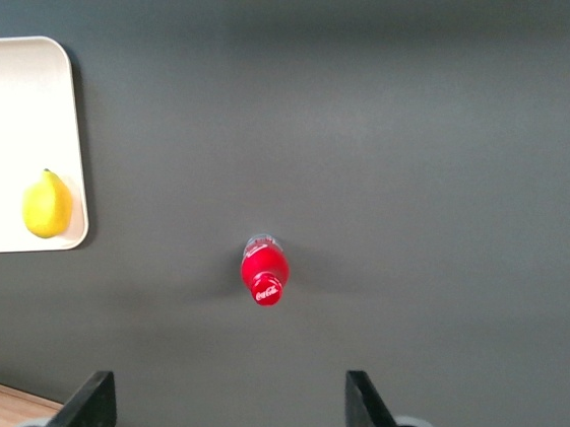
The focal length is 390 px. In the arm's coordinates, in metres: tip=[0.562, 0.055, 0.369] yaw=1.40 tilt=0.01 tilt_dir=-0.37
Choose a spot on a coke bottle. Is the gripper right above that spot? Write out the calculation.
Coke bottle: at (264, 269)
Spot straight below the gripper: (243, 258)
Error right in the image ≈ 0.022 m
Error up in the image ≈ -0.002 m
Image right, in the arm's axes = (cos(yaw), sin(yaw)) = (cos(1.40), sin(1.40)) = (0.170, 0.985)
Image up, in the arm's axes = (-sin(yaw), cos(yaw)) = (-0.985, 0.170)
Move = error right * image right + error up * image up = 0.022 * (0.170, 0.985) + (-0.002) * (-0.985, 0.170) = (0.006, 0.021) m
Goal = tip + move = (0.562, 0.055) + (0.006, 0.021) = (0.568, 0.076) m
Distance to move = sqrt(0.006^2 + 0.021^2) = 0.022 m
Lined up (within 0.02 m)? 0.022 >= 0.02, so no
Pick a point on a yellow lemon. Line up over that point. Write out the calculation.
Yellow lemon: at (47, 204)
Spot straight below the gripper: (243, 258)
Error right in the image ≈ -0.239 m
Error up in the image ≈ 0.059 m
Image right, in the arm's axes = (cos(yaw), sin(yaw)) = (cos(1.40), sin(1.40)) = (0.170, 0.985)
Image up, in the arm's axes = (-sin(yaw), cos(yaw)) = (-0.985, 0.170)
Move = error right * image right + error up * image up = -0.239 * (0.170, 0.985) + 0.059 * (-0.985, 0.170) = (-0.099, -0.225) m
Goal = tip + move = (0.562, 0.055) + (-0.099, -0.225) = (0.463, -0.170) m
Distance to move = sqrt((-0.099)^2 + (-0.225)^2) = 0.246 m
Already lined up (within 0.02 m)? 0.246 >= 0.02, so no
